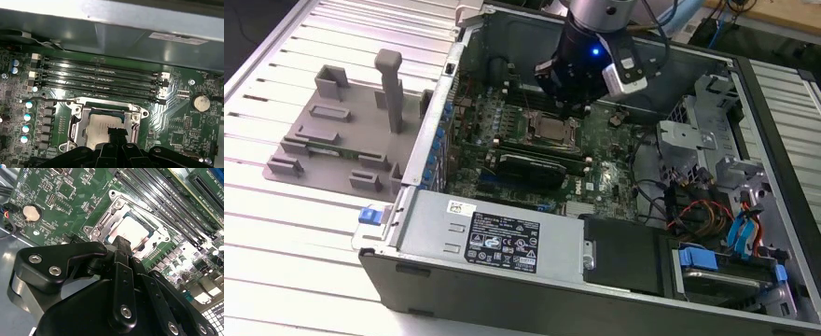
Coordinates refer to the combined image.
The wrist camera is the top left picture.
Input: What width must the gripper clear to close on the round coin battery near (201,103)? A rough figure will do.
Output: 23 millimetres
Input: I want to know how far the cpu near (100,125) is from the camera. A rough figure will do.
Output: 188 millimetres
